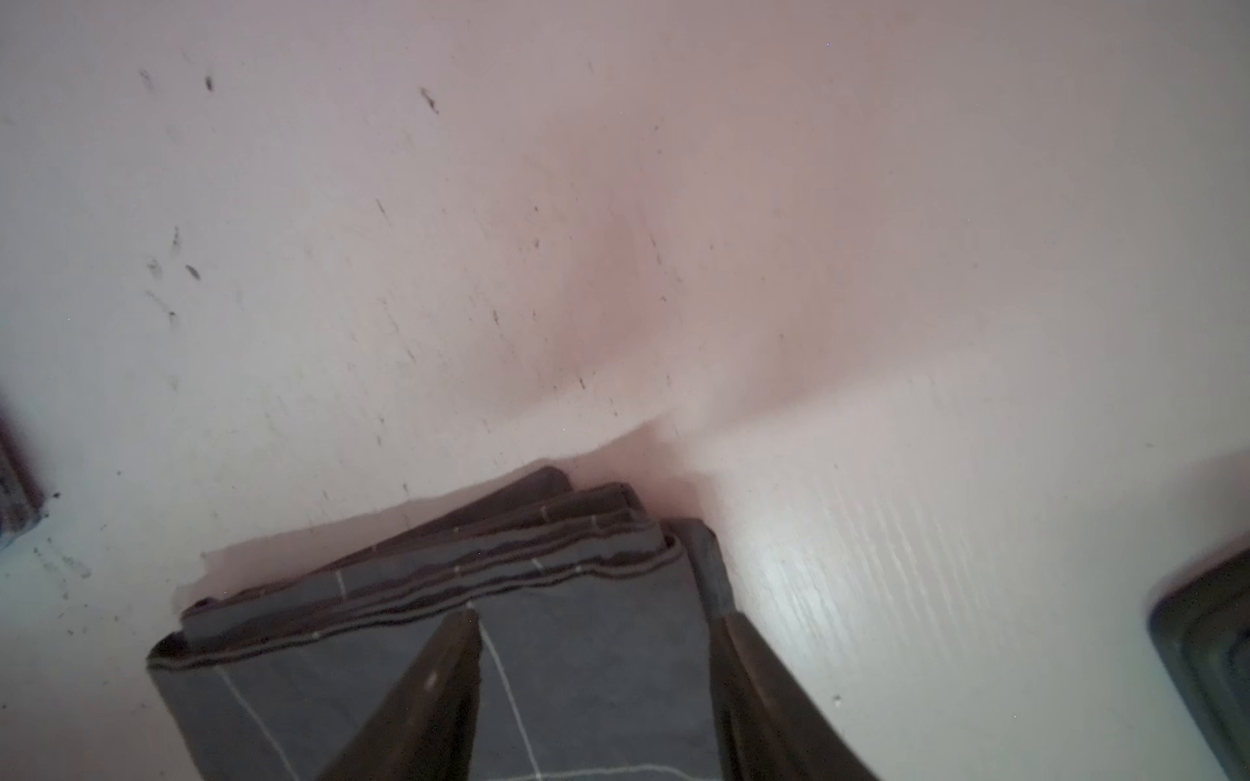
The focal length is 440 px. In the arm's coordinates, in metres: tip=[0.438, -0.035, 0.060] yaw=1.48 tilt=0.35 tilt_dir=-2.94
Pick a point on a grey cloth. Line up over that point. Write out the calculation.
Grey cloth: pixel (588, 592)
Going straight down, the gripper lands at: (624, 555)
Error right in the picture ≈ -0.011 m
Error up in the picture ≈ -0.011 m
Picture right, in the arm's axes = (cos(yaw), sin(yaw)) = (cos(1.48), sin(1.48)) = (0.091, 0.996)
Picture up, in the arm's axes = (-sin(yaw), cos(yaw)) = (-0.996, 0.091)
Move = error right × picture right + error up × picture up = -0.011 × (0.091, 0.996) + (-0.011) × (-0.996, 0.091) = (0.010, -0.012) m
Goal = tip + move = (0.438, -0.035) + (0.010, -0.012) = (0.448, -0.047) m
Length of the move = √(0.010² + (-0.012)²) = 0.016 m
Lined up before the move (within 0.02 m)? 0.016 < 0.02, so yes
